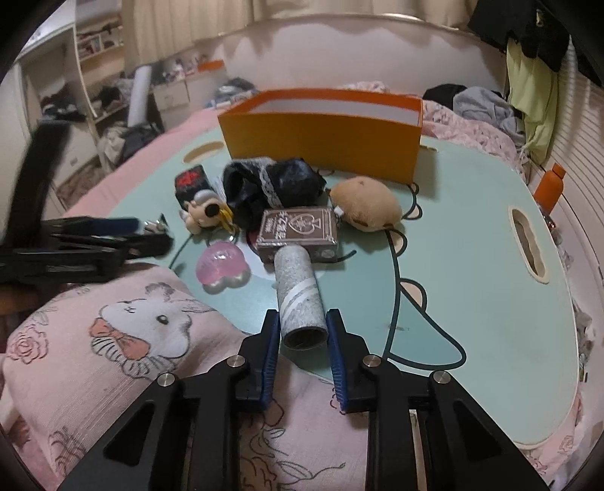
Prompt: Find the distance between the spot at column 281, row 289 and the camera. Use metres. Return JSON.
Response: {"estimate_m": 0.129}

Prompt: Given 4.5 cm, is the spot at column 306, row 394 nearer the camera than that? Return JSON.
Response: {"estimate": false}

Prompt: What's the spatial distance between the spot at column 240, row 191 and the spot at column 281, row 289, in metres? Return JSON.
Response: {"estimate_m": 0.085}

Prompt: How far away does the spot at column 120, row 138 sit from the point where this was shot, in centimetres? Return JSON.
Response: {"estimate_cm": 113.0}

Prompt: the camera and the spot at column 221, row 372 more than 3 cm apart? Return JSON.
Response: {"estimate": true}

